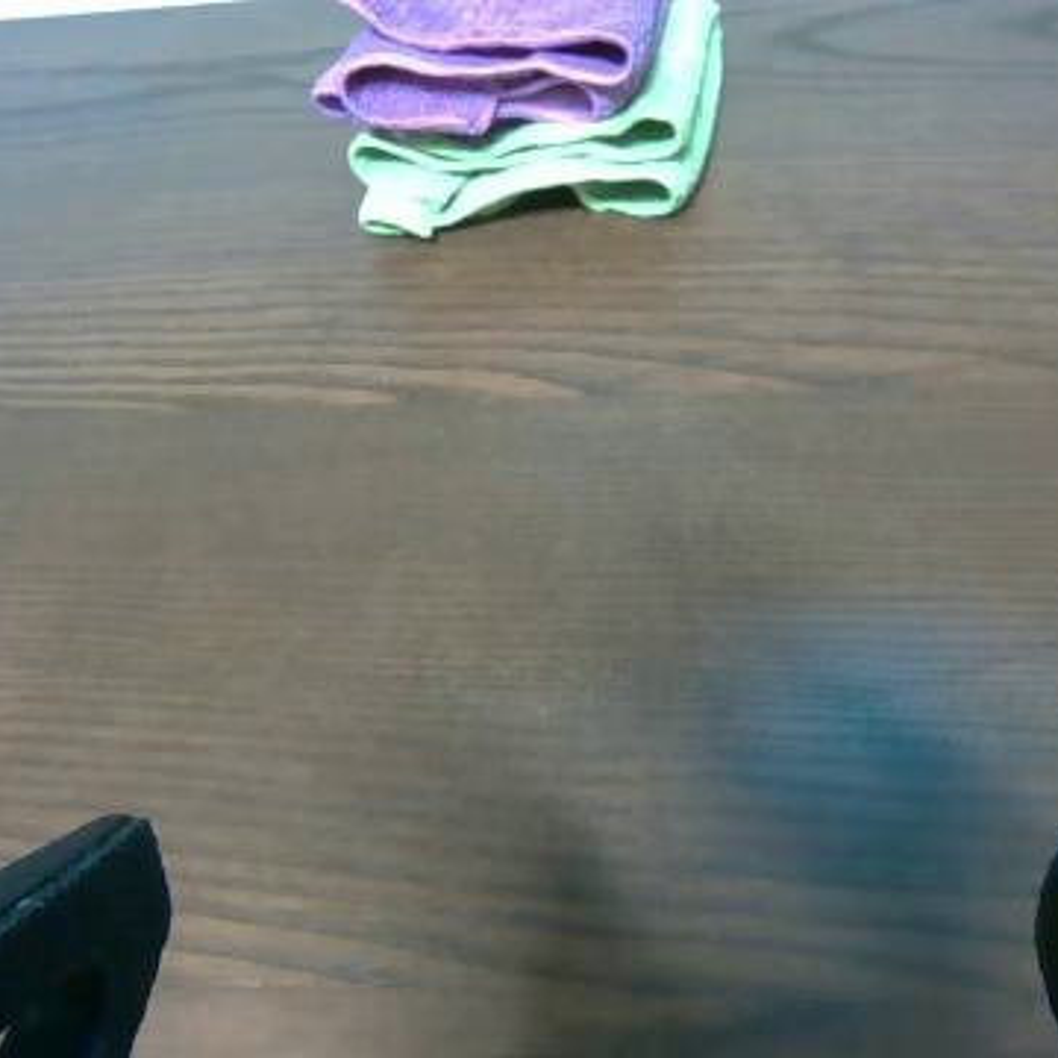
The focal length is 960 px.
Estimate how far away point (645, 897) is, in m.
0.21
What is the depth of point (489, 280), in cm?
35.7
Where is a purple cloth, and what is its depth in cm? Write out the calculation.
Pixel: (456, 63)
Endpoints: (333, 67), (648, 67)
Apparent size = 648 − 333 = 315 px
True size ≈ 11.4 cm
Distance from the camera = focal length × true size / apparent size = 960 × 11.4 / 315 = 34.7 cm
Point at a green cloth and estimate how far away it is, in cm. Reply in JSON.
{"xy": [627, 160], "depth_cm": 36.1}
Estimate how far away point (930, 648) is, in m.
0.24
